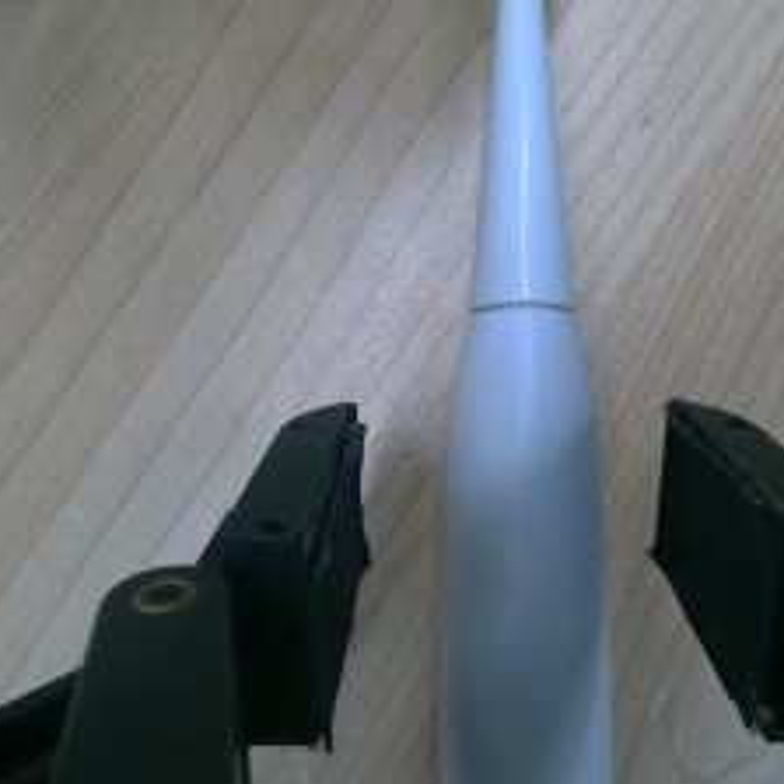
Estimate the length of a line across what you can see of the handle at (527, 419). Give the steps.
True size ≈ 2.0 cm
Edge pixels: (456, 419), (593, 419)
Size in the image = 593 - 456 = 137 px
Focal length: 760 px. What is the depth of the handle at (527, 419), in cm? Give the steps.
Depth = focal length * true size / size in the image = 760 * 2.0 / 137 = 11.1 cm
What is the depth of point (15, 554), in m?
0.129
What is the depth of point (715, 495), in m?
0.083
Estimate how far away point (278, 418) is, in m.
0.129
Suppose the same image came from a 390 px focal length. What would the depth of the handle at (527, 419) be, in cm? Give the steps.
Depth = focal length * true size / size in the image = 390 * 2.0 / 137 = 5.7 cm
